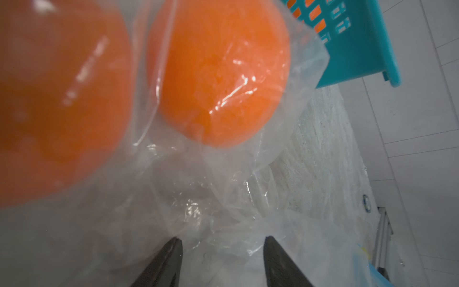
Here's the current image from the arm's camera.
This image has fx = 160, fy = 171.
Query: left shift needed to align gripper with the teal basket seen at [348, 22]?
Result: no
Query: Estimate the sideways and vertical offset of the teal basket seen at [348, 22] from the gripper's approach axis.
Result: right by 0.089 meters / up by 0.112 meters
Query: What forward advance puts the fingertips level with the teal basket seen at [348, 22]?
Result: about 0.078 meters
